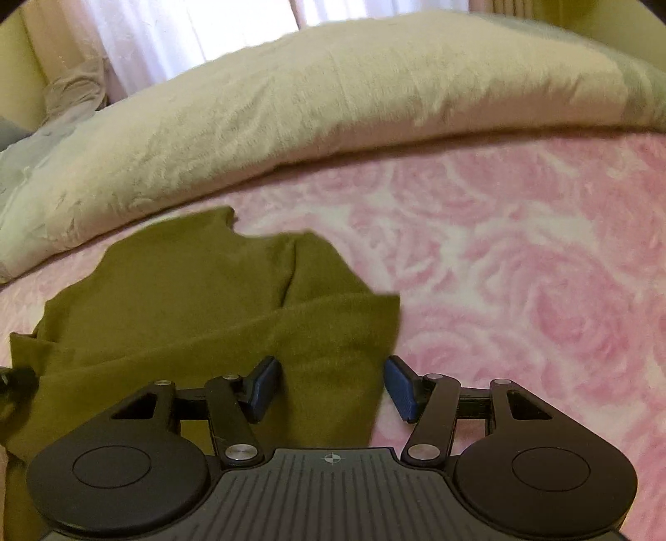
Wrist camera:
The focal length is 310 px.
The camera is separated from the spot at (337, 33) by 42.6cm.
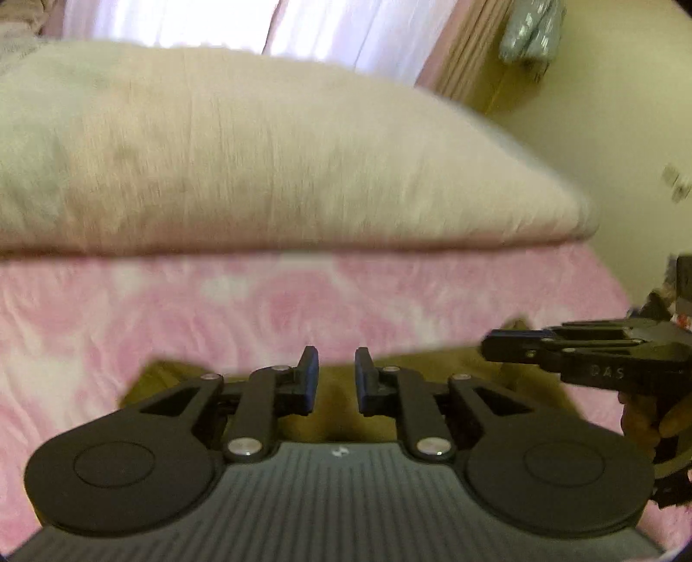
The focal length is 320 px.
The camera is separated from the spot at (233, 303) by 19.6cm.
